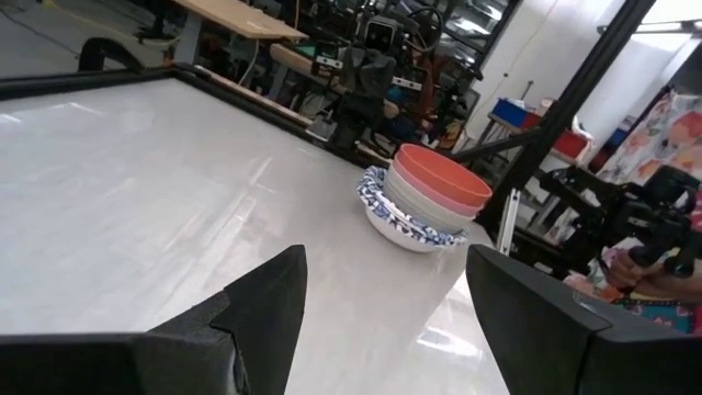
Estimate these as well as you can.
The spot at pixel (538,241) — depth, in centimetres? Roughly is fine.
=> Close to 82 centimetres.
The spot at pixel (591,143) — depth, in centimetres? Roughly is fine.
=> Close to 317 centimetres.
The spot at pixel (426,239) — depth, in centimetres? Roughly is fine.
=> Close to 48 centimetres.
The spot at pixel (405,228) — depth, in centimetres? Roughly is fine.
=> Close to 48 centimetres.
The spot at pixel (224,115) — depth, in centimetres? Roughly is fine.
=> Close to 65 centimetres.
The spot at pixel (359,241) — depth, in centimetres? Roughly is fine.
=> Close to 48 centimetres.
